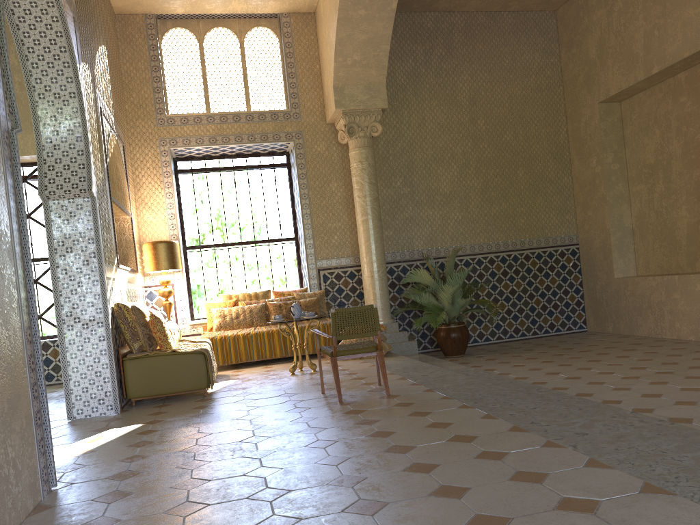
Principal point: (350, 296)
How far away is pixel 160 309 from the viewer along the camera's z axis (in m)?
13.6

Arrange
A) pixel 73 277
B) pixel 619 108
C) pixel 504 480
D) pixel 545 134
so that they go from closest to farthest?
pixel 504 480
pixel 73 277
pixel 619 108
pixel 545 134

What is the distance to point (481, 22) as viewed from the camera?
598 inches

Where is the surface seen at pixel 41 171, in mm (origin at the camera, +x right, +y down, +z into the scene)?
(-4258, -1726, 8351)

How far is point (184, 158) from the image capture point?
14.6m

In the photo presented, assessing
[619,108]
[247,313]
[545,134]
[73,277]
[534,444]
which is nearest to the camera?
[534,444]

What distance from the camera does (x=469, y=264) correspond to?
15.1m

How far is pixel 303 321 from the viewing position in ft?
43.9

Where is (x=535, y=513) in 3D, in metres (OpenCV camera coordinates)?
(1.12, 1.32, 3.66)

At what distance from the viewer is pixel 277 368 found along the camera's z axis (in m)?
11.9

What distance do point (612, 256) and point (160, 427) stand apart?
1143 centimetres

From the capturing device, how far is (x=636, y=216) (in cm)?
1442

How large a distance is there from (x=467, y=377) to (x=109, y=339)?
16.9 ft

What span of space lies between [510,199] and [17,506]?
525 inches

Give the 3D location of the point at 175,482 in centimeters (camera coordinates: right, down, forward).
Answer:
(-146, 156, 508)

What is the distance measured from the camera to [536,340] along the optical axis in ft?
49.6

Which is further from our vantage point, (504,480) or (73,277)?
(73,277)

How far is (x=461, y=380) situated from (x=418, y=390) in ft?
2.66

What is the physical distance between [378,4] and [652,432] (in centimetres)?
987

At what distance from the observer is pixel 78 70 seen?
855 centimetres

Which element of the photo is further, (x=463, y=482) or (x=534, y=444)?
(x=534, y=444)

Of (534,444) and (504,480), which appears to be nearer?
(504,480)

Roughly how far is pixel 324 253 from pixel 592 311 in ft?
23.1
